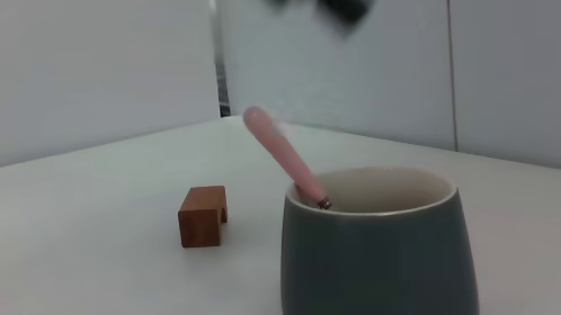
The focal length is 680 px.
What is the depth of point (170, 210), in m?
0.62
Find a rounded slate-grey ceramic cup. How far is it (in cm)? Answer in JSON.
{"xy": [379, 281], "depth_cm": 29.4}
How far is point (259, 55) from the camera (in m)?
0.96
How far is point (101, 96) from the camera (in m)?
0.94
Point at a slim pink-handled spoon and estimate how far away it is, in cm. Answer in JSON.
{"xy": [283, 153], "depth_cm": 34.6}
